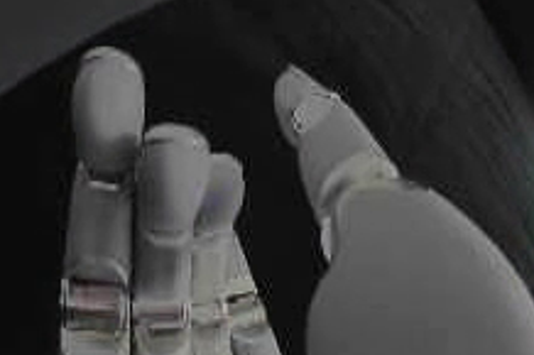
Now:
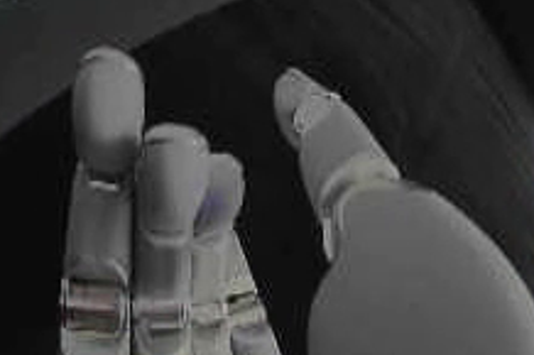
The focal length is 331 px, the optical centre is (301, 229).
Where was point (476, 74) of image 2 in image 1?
[474, 69]
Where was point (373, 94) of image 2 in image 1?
[370, 82]
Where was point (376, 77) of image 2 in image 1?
[373, 65]
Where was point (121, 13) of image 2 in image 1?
out of view
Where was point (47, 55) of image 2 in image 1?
[47, 17]
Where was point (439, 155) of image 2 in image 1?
[435, 146]
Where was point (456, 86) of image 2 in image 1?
[454, 80]
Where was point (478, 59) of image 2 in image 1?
[477, 54]
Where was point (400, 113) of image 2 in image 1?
[397, 103]
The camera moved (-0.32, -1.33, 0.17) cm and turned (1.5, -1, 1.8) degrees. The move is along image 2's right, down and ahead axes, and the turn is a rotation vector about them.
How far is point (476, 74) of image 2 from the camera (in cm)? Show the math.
Match in image 1: (474, 69)
Lens distortion: too large to triangulate
Depth by eye ≈ 171.3 cm
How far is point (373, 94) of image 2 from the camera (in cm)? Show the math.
Match in image 1: (370, 82)
Lens distortion: too large to triangulate
Depth by eye ≈ 120.3 cm
